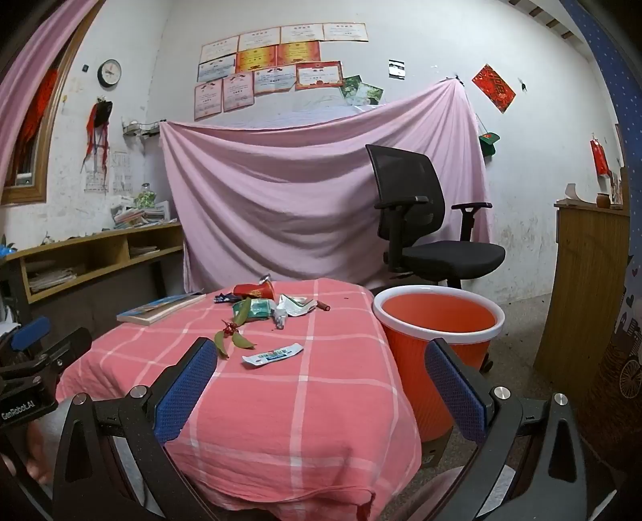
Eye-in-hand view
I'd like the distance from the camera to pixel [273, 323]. Approximately 15.2 in.
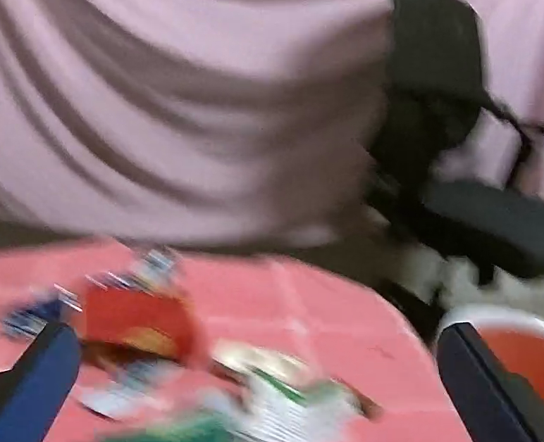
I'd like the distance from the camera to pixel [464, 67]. Approximately 37.5 in.
